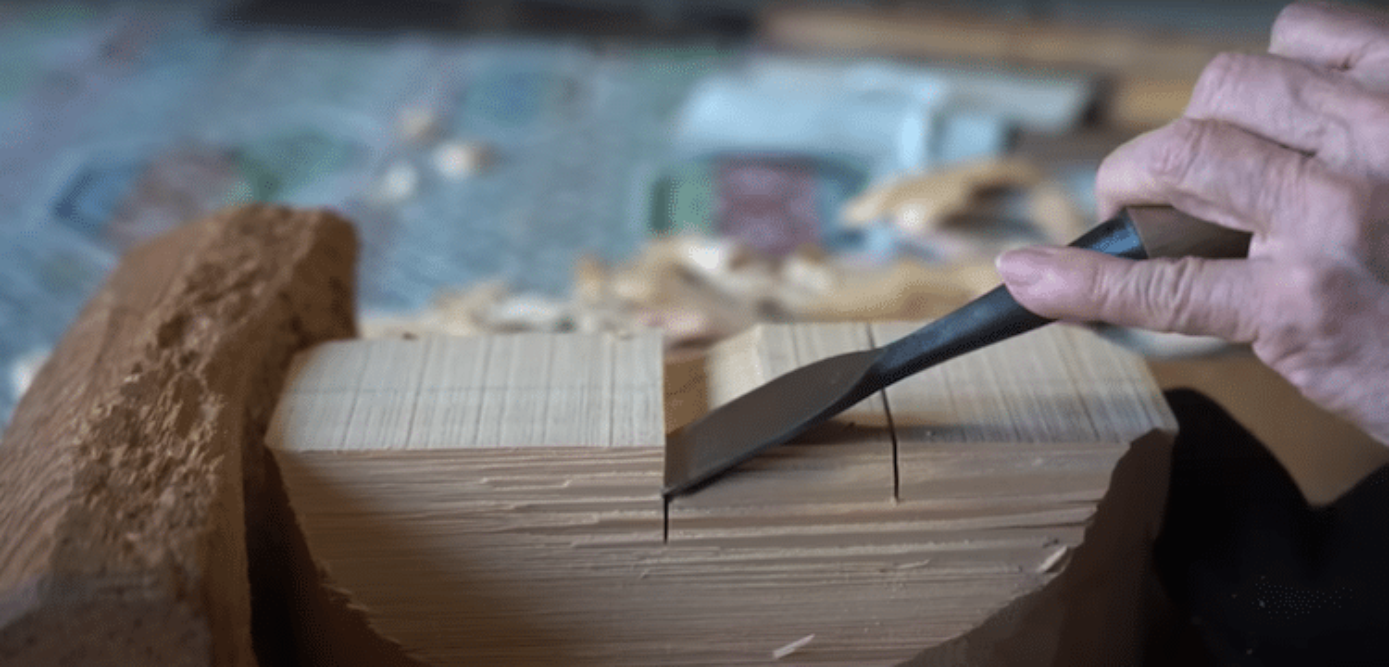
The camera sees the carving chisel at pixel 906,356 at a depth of 45.7 cm.
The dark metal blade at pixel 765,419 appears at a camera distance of 46.7 cm.
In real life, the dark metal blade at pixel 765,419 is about 6.1 cm long.
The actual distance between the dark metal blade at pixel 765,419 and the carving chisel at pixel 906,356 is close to 3.9 cm.
